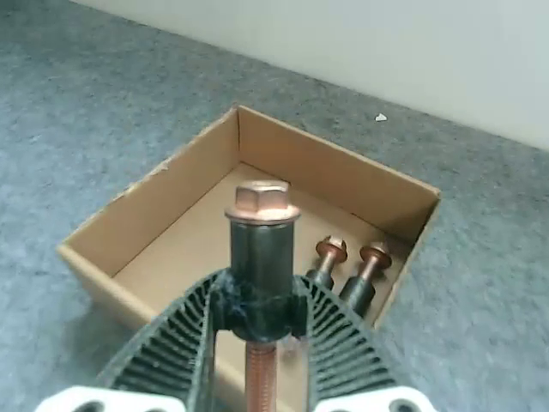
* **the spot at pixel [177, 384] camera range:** 8 centimeters
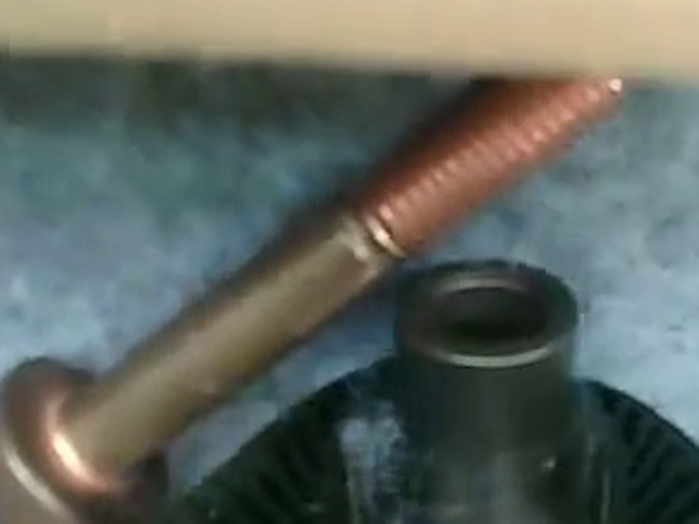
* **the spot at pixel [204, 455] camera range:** 13 centimeters
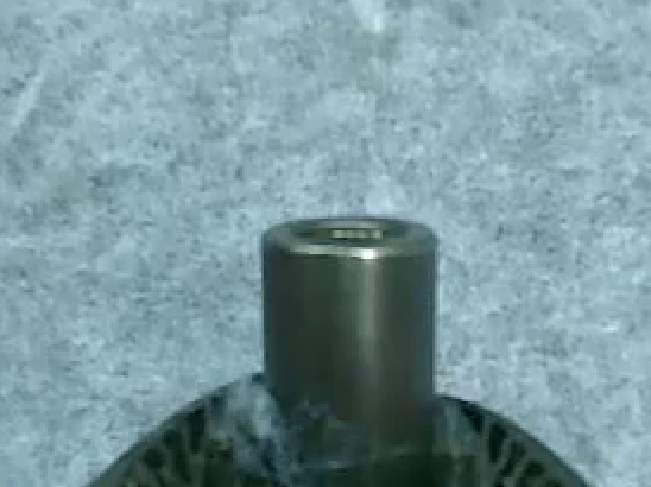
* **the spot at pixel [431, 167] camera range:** 16 centimeters
